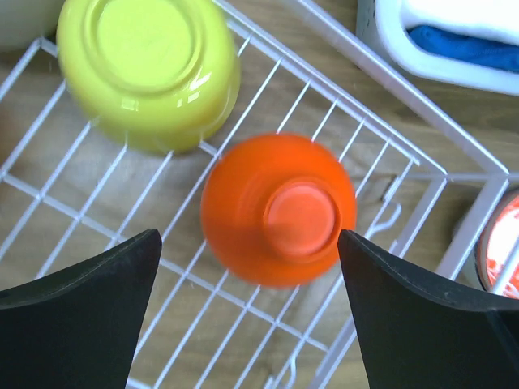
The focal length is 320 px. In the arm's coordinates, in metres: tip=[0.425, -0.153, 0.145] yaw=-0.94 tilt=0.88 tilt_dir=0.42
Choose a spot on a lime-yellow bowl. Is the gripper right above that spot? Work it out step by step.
Lime-yellow bowl: pixel (150, 66)
Where the gripper would land: (234, 228)
Offset right in the picture ~ -0.046 m
Offset up in the picture ~ 0.087 m
Picture right, in the arm's axes = (cos(yaw), sin(yaw)) = (cos(-0.94), sin(-0.94)) = (0.590, -0.808)
Picture up, in the arm's axes = (-sin(yaw), cos(yaw)) = (0.808, 0.590)
Move = offset right * picture right + offset up * picture up = -0.046 * (0.590, -0.808) + 0.087 * (0.808, 0.590) = (0.043, 0.088) m
Goal = tip + move = (0.425, -0.153) + (0.043, 0.088) = (0.468, -0.065) m
Length of the move = sqrt(0.043**2 + 0.088**2) = 0.098 m
Lined up (within 0.02 m)? 0.098 >= 0.02, so no
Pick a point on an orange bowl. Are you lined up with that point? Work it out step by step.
Orange bowl: pixel (278, 196)
Where the gripper would land: (234, 228)
Offset right in the picture ~ 0.022 m
Offset up in the picture ~ 0.018 m
Picture right, in the arm's axes = (cos(yaw), sin(yaw)) = (cos(-0.94), sin(-0.94)) = (0.590, -0.808)
Picture up, in the arm's axes = (-sin(yaw), cos(yaw)) = (0.808, 0.590)
Move = offset right * picture right + offset up * picture up = 0.022 * (0.590, -0.808) + 0.018 * (0.808, 0.590) = (0.028, -0.007) m
Goal = tip + move = (0.425, -0.153) + (0.028, -0.007) = (0.453, -0.160) m
Length of the move = sqrt(0.028**2 + (-0.007)**2) = 0.029 m
Lined up (within 0.02 m)? 0.029 >= 0.02, so no
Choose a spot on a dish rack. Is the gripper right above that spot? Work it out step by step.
Dish rack: pixel (249, 373)
Where the gripper would land: (234, 228)
Offset right in the picture ~ 0.027 m
Offset up in the picture ~ -0.143 m
Picture right, in the arm's axes = (cos(yaw), sin(yaw)) = (cos(-0.94), sin(-0.94)) = (0.590, -0.808)
Picture up, in the arm's axes = (-sin(yaw), cos(yaw)) = (0.808, 0.590)
Move = offset right * picture right + offset up * picture up = 0.027 * (0.590, -0.808) + (-0.143) * (0.808, 0.590) = (-0.100, -0.106) m
Goal = tip + move = (0.425, -0.153) + (-0.100, -0.106) = (0.325, -0.259) m
Length of the move = sqrt((-0.100)**2 + (-0.106)**2) = 0.146 m
Lined up (within 0.02 m)? 0.146 >= 0.02, so no
